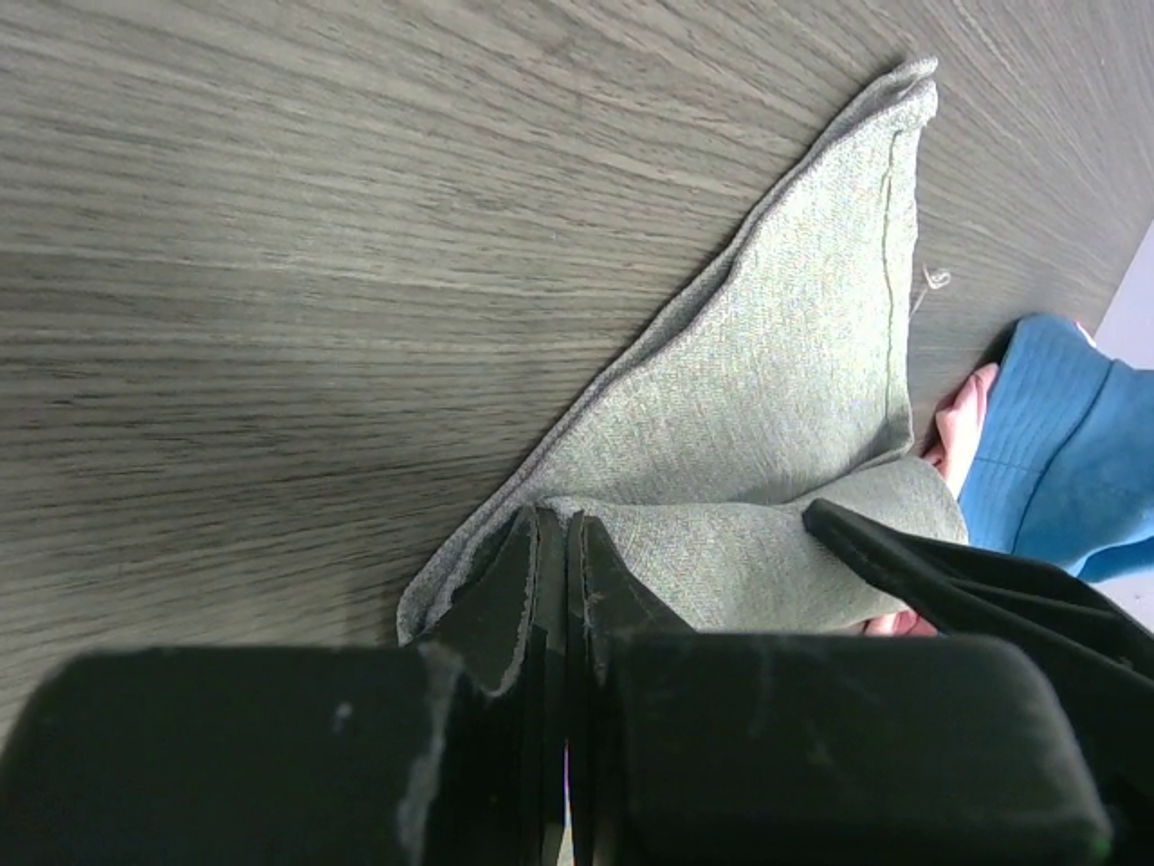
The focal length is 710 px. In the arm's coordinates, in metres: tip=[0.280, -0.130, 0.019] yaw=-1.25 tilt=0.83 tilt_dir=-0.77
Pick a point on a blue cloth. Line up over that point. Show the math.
Blue cloth: at (1059, 486)
Where the gripper would land: (533, 505)
Offset right in the picture ≈ 0.326 m
Offset up in the picture ≈ -0.121 m, ignoring height (the point only appears above the landing spot because of the viewpoint)
Picture right, in the arm's axes = (cos(yaw), sin(yaw)) = (cos(-1.25), sin(-1.25)) = (0.315, -0.949)
Picture up, in the arm's axes = (-sin(yaw), cos(yaw)) = (0.949, 0.315)
Move = offset right × picture right + offset up × picture up = 0.326 × (0.315, -0.949) + (-0.121) × (0.949, 0.315) = (-0.012, -0.347) m
Target = tip + move = (0.280, -0.130) + (-0.012, -0.347) = (0.268, -0.477) m
Length of the move = √((-0.012)² + (-0.347)²) = 0.347 m
Already lined up (within 0.02 m)? 0.347 ≥ 0.02, so no
